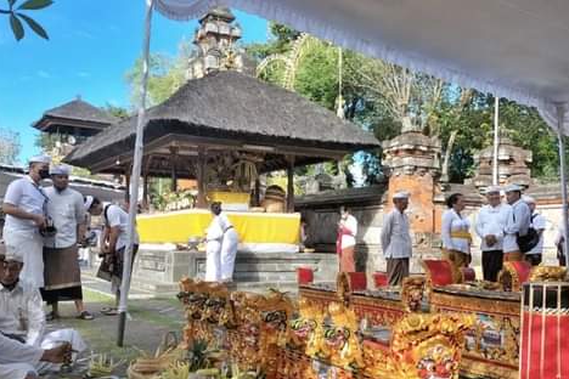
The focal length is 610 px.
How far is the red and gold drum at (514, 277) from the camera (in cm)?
510.9
